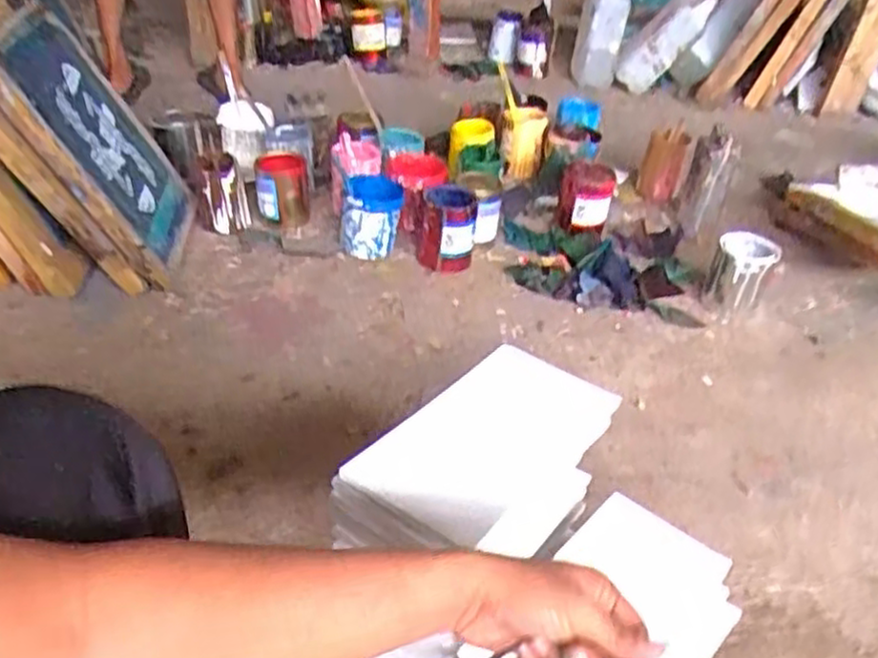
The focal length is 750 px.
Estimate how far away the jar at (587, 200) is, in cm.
162.3
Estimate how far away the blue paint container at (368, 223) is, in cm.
151.1
